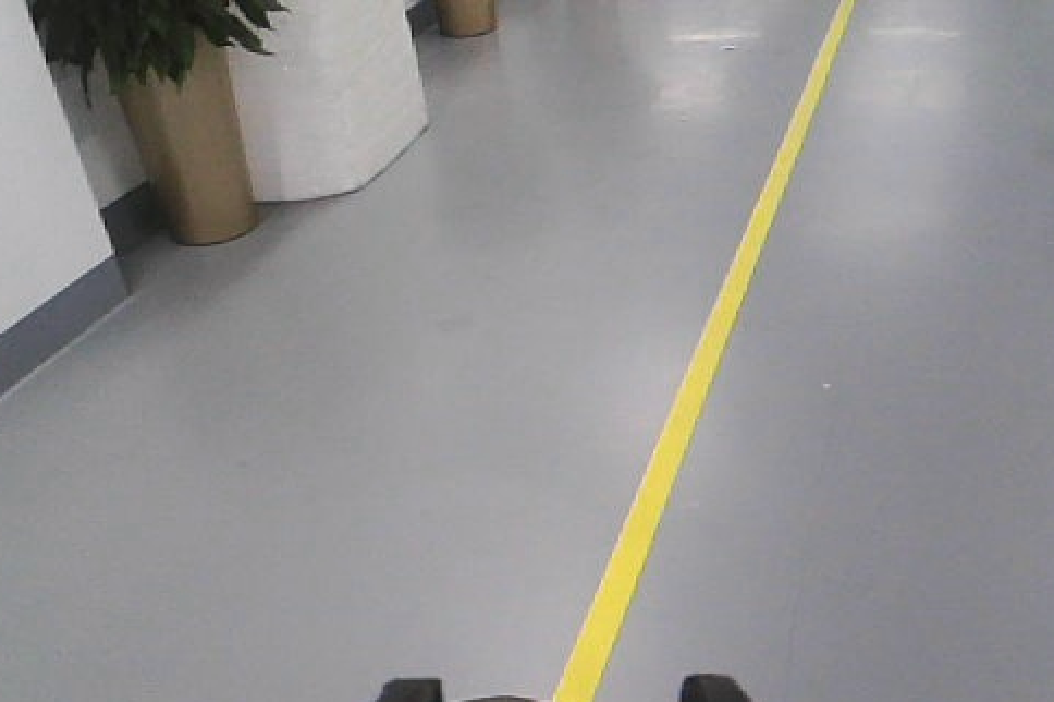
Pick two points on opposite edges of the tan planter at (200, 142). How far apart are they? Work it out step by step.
True span ≈ 25.0 cm
Edge pixels: (143, 157), (240, 133)
Apparent span = sqrt((240 - 143)^2 + (157 - 133)^2) = 100 px
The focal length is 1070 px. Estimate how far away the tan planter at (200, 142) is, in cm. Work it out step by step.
Depth = focal length * true span / apparent span = 1070 * 25.0 / 100 = 267.5 cm
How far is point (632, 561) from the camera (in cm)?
168.8
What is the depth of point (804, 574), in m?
1.640
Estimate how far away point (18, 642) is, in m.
1.681
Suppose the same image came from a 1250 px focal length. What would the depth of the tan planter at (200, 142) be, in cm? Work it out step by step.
Depth = focal length * true span / apparent span = 1250 * 25.0 / 100 = 312.5 cm
